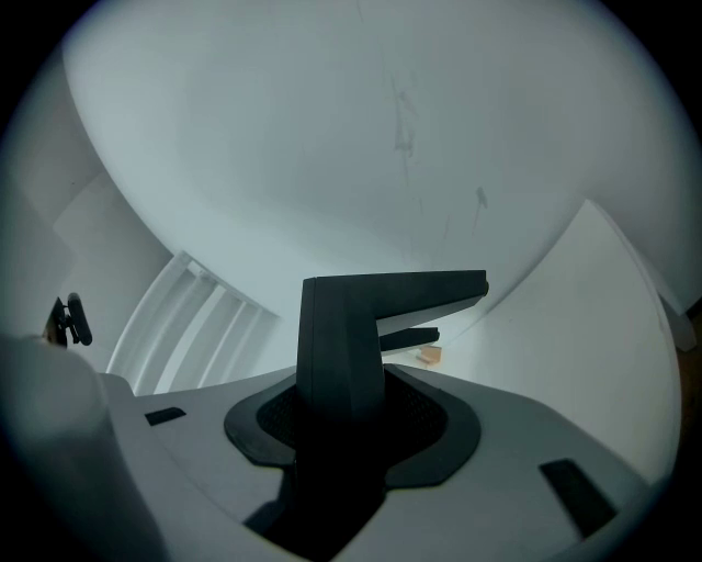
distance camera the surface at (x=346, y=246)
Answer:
Around 24.9 cm
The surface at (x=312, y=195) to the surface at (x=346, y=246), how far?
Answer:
Around 8.8 cm
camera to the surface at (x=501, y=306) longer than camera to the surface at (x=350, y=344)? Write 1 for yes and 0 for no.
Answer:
1
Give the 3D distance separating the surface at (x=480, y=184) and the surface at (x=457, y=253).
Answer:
Around 8.7 cm
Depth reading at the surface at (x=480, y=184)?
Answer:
Around 11.6 cm
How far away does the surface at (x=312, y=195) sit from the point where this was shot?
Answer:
Around 19.5 cm
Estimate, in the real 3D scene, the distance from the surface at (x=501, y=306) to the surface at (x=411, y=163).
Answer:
Around 25.1 cm
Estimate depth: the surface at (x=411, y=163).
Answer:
Around 12.8 cm
